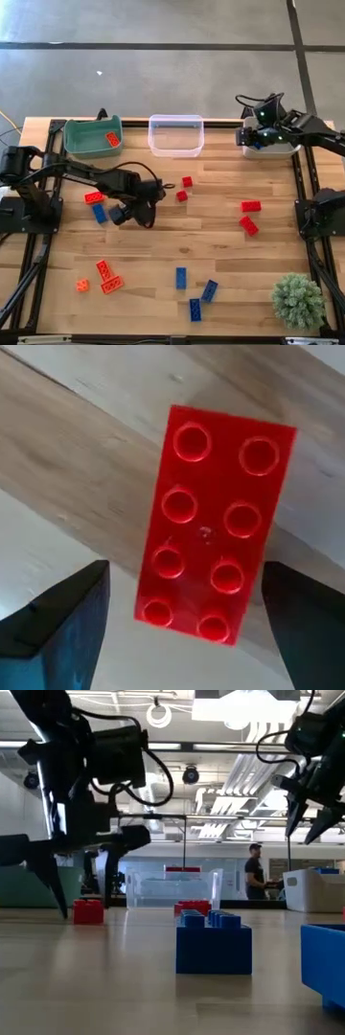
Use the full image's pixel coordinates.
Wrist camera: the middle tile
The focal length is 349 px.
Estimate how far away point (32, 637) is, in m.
0.06
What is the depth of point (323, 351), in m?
0.10
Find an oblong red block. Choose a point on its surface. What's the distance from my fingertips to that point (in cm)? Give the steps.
Where the fingertips would meet: pixel (193, 579), depth: about 11.0 cm
Oblong red block: pixel (215, 526), depth: about 9.2 cm
Forward = object depth - fingertip depth = 9.2 - 11.0 = -1.8 cm
Right of the fingertips: about 0.4 cm
Down from the fingertips: about -1.7 cm
Straight-line distance = sqrt(forward^2 + right^2 + down^2) = sqrt((-1.8)^2 + 0.4^2 + (-1.7)^2) = 2.5 cm
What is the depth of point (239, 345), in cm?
10.1
